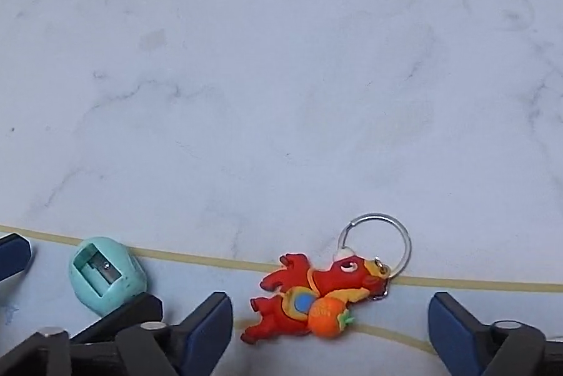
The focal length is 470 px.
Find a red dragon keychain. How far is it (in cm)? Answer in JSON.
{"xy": [312, 299], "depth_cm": 17.0}
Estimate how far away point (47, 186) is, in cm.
21.9
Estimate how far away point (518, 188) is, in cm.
20.0
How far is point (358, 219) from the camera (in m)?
0.20
